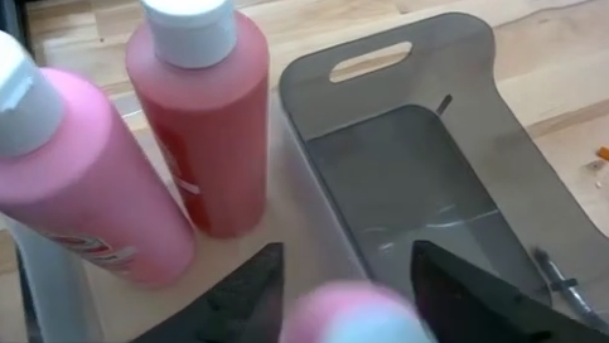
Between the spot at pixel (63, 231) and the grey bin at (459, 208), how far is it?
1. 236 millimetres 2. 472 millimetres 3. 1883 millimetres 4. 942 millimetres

1. 236 millimetres

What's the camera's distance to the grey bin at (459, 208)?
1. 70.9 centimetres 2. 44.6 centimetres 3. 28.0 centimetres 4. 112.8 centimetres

3. 28.0 centimetres

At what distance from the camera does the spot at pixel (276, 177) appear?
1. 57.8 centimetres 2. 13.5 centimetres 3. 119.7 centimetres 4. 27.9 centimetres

4. 27.9 centimetres

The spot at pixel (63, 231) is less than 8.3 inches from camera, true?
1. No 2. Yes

2. Yes

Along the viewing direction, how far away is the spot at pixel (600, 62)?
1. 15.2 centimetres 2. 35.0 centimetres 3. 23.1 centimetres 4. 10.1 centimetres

2. 35.0 centimetres

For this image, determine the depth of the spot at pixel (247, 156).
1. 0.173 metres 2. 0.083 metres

1. 0.173 metres

